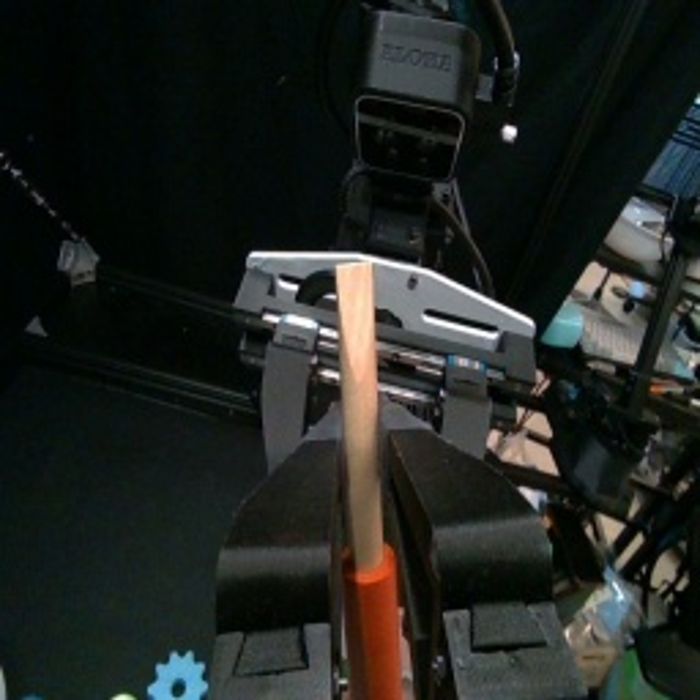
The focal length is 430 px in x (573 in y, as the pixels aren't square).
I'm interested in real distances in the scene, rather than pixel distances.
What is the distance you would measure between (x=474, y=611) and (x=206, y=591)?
0.46m

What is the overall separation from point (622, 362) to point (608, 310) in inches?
5.00

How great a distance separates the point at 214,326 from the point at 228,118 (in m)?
0.25

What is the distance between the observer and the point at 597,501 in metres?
0.70

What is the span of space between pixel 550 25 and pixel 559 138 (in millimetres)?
113

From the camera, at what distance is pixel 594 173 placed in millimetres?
620

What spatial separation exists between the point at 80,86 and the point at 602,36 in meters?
0.69

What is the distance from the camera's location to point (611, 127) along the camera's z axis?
1.953ft

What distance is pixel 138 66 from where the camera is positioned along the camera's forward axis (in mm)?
566

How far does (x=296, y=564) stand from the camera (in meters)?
0.07

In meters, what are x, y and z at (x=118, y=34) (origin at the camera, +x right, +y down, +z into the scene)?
(-0.302, -0.311, 0.551)

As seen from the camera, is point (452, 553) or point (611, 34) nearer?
point (452, 553)

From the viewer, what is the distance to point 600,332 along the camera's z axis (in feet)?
3.10

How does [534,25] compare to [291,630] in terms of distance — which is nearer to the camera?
[291,630]

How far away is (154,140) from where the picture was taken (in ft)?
1.98

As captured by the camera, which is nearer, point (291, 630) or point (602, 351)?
point (291, 630)

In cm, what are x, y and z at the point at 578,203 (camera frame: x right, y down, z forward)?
(34.3, -17.0, 64.4)

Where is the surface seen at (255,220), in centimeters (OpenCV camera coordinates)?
(-14.6, -15.2, 65.3)

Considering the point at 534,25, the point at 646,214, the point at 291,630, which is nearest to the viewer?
the point at 291,630

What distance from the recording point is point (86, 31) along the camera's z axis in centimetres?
54.9

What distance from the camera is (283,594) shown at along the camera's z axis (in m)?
0.07

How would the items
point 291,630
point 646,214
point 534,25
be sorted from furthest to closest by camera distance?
point 646,214 → point 534,25 → point 291,630
